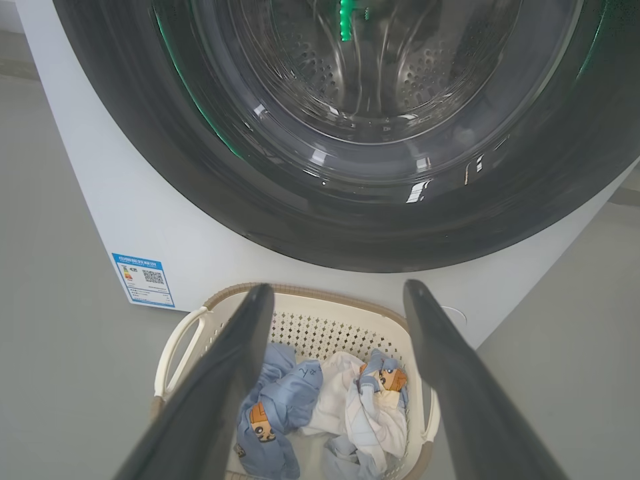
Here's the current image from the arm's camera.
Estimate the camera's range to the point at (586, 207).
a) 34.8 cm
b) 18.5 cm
a
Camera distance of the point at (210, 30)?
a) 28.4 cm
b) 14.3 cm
a
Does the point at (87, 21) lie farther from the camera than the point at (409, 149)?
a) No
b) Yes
a
